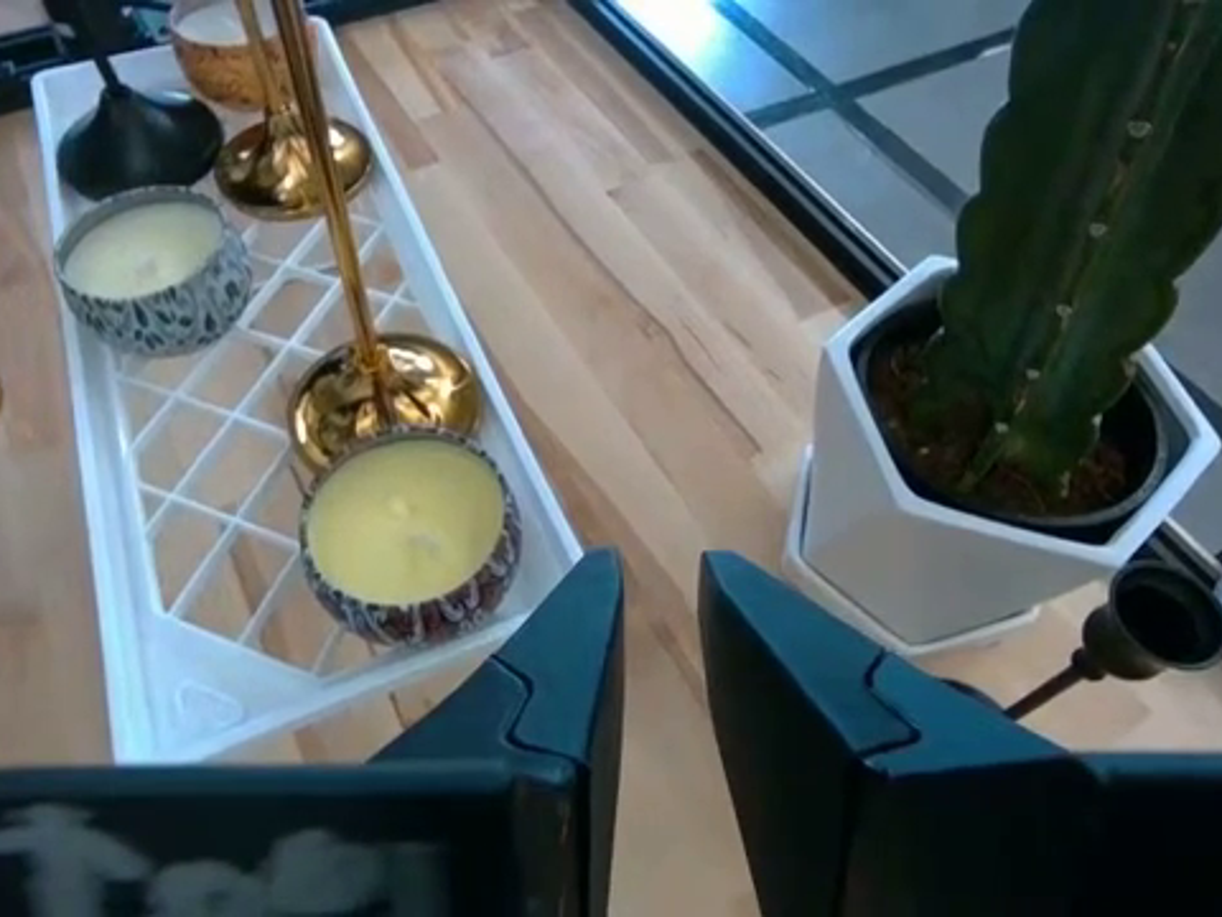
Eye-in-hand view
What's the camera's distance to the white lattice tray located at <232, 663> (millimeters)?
247 millimeters or so.
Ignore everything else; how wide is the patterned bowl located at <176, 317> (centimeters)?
I'd estimate 5.9 centimeters.
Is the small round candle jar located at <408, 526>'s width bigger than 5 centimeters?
Yes.
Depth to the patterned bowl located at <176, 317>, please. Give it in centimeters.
Somewhere near 28.2 centimeters.
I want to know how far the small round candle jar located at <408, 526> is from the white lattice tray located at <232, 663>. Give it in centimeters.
~7.1 centimeters
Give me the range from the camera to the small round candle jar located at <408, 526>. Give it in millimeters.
It's 232 millimeters away.
